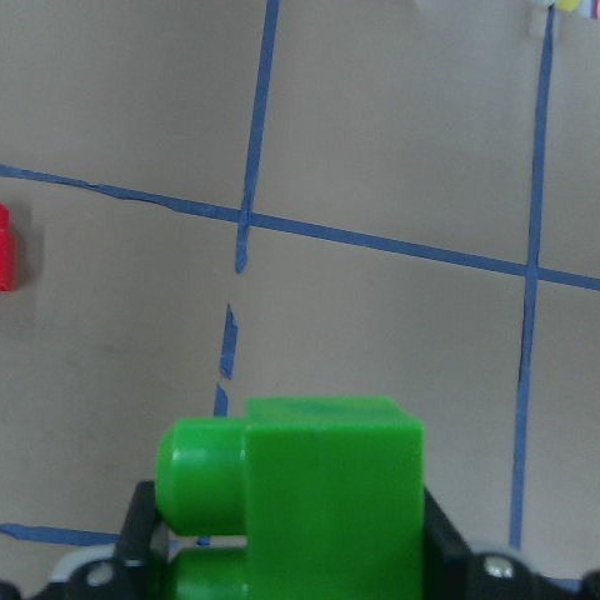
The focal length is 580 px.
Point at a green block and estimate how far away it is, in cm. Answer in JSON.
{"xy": [315, 478], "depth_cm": 12.6}
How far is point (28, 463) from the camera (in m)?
0.39
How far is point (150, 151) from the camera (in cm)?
42.6
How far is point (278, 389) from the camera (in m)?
0.42
